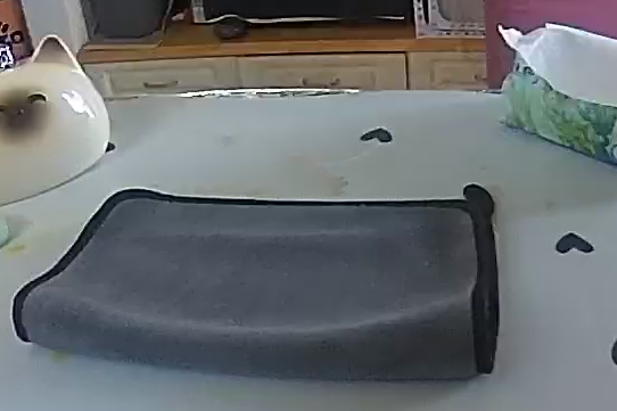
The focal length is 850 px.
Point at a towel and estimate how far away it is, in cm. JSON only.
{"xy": [270, 292], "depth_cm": 53.5}
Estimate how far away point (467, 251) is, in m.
0.530
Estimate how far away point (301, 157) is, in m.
0.699
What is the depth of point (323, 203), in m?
0.617
